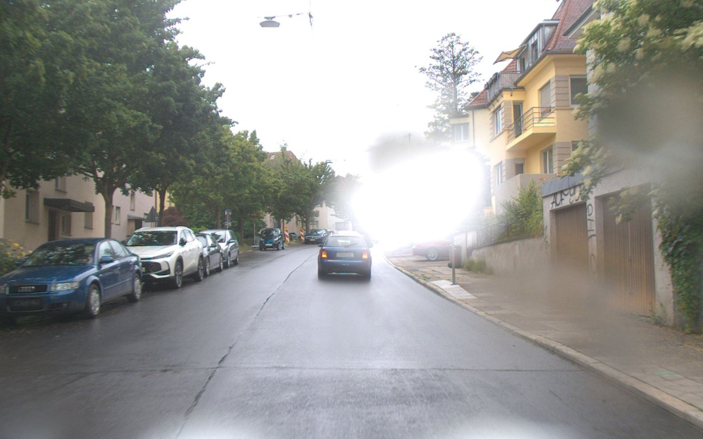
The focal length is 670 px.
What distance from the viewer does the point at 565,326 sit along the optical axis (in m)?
10.8

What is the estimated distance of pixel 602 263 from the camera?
13455 millimetres

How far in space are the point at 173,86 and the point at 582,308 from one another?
13494 mm

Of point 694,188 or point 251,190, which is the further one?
point 251,190

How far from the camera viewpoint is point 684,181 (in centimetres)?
1010

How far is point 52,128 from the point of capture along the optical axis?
16.2 m

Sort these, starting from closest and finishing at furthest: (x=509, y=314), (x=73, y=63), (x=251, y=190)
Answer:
(x=509, y=314), (x=73, y=63), (x=251, y=190)

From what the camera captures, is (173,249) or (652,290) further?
(173,249)

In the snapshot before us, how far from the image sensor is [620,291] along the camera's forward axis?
12793mm

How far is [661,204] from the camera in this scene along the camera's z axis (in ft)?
31.6

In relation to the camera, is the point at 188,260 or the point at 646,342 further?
the point at 188,260

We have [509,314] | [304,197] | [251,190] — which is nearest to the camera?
[509,314]

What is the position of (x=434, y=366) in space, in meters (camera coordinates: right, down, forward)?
(0.94, 1.59, 7.61)

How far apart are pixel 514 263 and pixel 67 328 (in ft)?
41.3

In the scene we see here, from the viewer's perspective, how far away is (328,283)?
20314 mm

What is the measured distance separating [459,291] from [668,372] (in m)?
10.0

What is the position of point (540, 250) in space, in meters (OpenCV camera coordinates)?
(4.82, 0.76, 17.18)

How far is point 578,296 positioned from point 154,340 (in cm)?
928

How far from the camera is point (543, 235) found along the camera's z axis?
16959mm

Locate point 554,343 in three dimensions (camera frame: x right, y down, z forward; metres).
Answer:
(2.71, 1.58, 8.99)

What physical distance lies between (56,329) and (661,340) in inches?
368

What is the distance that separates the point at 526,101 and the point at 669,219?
26813 mm

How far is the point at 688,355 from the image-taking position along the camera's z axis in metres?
7.98
